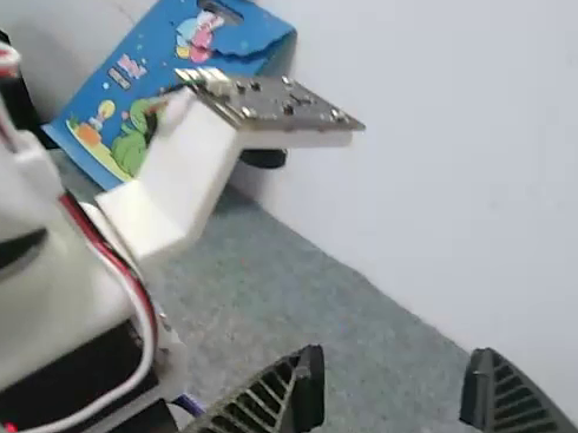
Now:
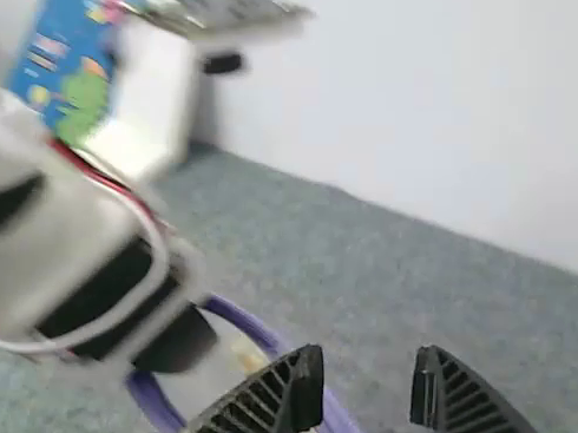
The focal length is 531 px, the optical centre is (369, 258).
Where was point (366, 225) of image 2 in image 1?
[383, 321]
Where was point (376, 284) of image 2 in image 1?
[382, 386]
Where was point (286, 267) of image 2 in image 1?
[296, 342]
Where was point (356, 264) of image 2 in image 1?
[366, 359]
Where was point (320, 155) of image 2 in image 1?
[354, 239]
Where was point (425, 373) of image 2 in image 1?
on the gripper
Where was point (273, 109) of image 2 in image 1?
[322, 184]
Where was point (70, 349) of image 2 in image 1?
moved
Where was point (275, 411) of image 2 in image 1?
on the gripper
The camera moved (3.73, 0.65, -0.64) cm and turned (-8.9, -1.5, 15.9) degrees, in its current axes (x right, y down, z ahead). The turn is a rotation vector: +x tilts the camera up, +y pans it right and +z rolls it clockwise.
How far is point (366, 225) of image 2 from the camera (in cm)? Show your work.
Match in image 1: (383, 321)
Lens distortion: small
With the camera's turn undone = (383, 321) rotated by (8.9, 1.5, -15.9) degrees = (402, 231)
Parallax in x = 402 - 366 = 36 px
Pixels from centre = 402 - 369 = 33 px
Depth = (focal length · move right - pixels from centre · move ahead) / parallax = (531 · 3.73 - 33 · (-0.64)) / 36 = (1980.63 - (-21.12)) / 36 = 2001.75 / 36 = 55.6 cm
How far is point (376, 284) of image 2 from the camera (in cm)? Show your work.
Match in image 1: (382, 386)
Lens distortion: small
With the camera's turn undone = (382, 386) rotated by (8.9, 1.5, -15.9) degrees = (418, 292)
Parallax in x = 418 - 376 = 42 px
Pixels from centre = 418 - 369 = 49 px
Depth = (focal length · move right - pixels from centre · move ahead) / parallax = (531 · 3.73 - 49 · (-0.64)) / 42 = (1980.63 - (-31.36)) / 42 = 2011.99 / 42 = 47.9 cm
